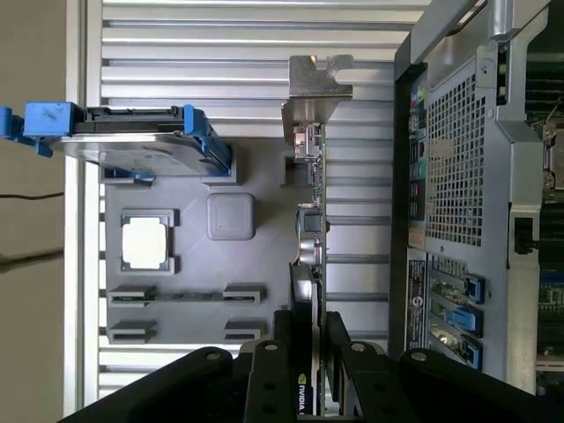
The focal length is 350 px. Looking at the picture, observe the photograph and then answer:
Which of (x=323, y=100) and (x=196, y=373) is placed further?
(x=323, y=100)

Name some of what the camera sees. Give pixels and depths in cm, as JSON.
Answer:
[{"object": "grey plastic tray", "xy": [195, 259], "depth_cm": 35.0}, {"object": "thin green gpu card", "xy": [310, 221], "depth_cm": 16.4}]

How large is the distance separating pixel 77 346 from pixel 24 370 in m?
1.19

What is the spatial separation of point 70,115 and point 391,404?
0.21 meters

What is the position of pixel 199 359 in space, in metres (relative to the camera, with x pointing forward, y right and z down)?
(0.104, -0.025, 0.043)

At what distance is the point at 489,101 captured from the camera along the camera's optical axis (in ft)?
0.66

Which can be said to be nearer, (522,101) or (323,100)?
(323,100)

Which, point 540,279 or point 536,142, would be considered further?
point 540,279

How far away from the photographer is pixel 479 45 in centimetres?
20.0

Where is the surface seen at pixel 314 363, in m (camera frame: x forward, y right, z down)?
(0.152, 0.014, 0.065)

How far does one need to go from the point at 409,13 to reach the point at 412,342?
0.33 m

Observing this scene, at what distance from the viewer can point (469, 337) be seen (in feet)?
0.72

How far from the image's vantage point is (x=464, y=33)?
0.783ft

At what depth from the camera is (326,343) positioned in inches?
5.74

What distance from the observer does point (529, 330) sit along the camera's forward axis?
185 millimetres

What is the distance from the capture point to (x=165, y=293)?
0.35 m

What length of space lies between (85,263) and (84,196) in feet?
0.23

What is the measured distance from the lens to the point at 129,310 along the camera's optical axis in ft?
1.15
